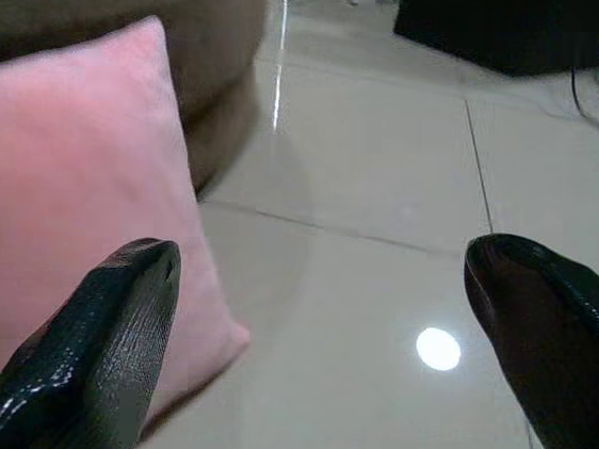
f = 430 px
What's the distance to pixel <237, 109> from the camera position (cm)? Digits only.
75.1
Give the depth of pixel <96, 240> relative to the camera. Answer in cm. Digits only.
33.9
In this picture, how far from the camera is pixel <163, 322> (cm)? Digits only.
9.1
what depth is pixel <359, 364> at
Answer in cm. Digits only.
56.4
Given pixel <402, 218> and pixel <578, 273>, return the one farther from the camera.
pixel <402, 218>
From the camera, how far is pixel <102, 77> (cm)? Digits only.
34.5
